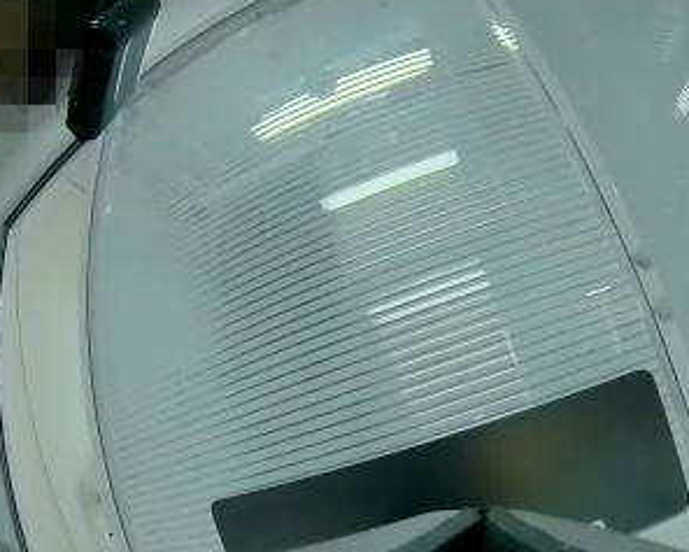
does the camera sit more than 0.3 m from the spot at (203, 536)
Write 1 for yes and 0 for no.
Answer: 1
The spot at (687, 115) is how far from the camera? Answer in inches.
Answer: 18.2
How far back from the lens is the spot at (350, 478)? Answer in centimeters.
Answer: 50.8
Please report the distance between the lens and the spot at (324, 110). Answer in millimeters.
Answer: 808
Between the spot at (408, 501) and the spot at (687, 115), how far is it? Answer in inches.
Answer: 35.3
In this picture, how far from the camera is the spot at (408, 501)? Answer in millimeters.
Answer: 458
